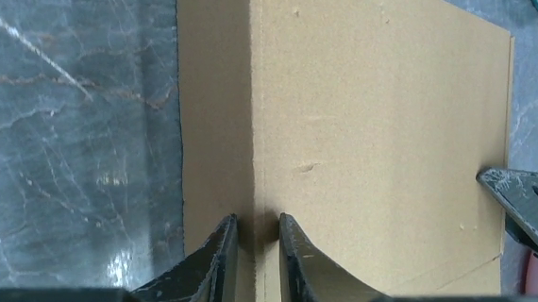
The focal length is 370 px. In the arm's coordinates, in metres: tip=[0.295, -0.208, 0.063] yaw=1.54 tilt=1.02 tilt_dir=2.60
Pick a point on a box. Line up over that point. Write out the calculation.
Box: at (344, 96)
Spot straight below the gripper: (258, 224)
Error right in the image ≈ 0.047 m
Error up in the image ≈ 0.055 m
Image right, in the arm's axes = (cos(yaw), sin(yaw)) = (cos(1.54), sin(1.54)) = (0.031, 1.000)
Image up, in the arm's axes = (-sin(yaw), cos(yaw)) = (-1.000, 0.031)
Move = error right × image right + error up × image up = 0.047 × (0.031, 1.000) + 0.055 × (-1.000, 0.031) = (-0.054, 0.049) m
Goal = tip + move = (0.295, -0.208) + (-0.054, 0.049) = (0.241, -0.159) m
Distance to move = √((-0.054)² + 0.049²) = 0.073 m
Lined up already (within 0.02 m)? 0.073 ≥ 0.02, so no
